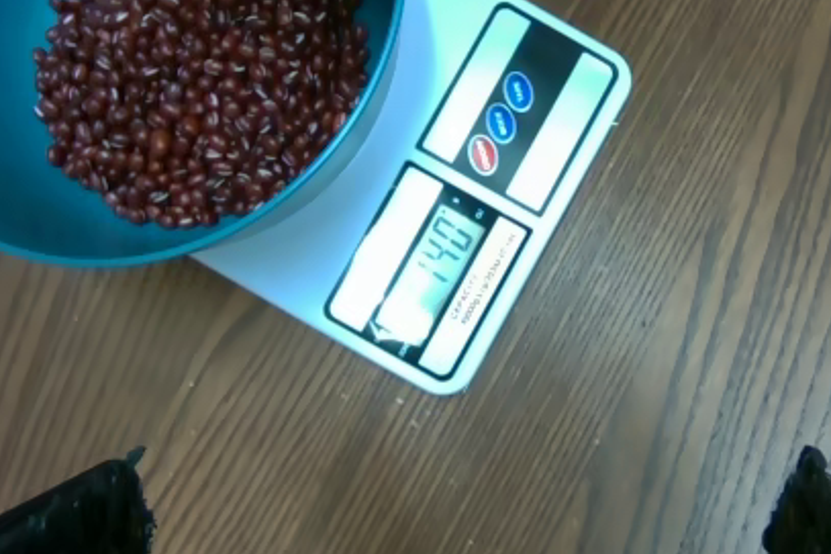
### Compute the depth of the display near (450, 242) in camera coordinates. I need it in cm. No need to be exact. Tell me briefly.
Relative to the camera, the display near (450, 242) sits at a depth of 25 centimeters.

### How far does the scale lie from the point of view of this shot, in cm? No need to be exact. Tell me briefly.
The camera is separated from the scale by 25 centimeters.

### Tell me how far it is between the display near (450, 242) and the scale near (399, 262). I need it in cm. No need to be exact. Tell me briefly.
Going straight from the display near (450, 242) to the scale near (399, 262) covers 2 centimeters.

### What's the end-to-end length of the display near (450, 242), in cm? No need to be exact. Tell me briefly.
The true length of the display near (450, 242), not its pixel size, is 5 centimeters.

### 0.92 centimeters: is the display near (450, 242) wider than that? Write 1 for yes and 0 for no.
1

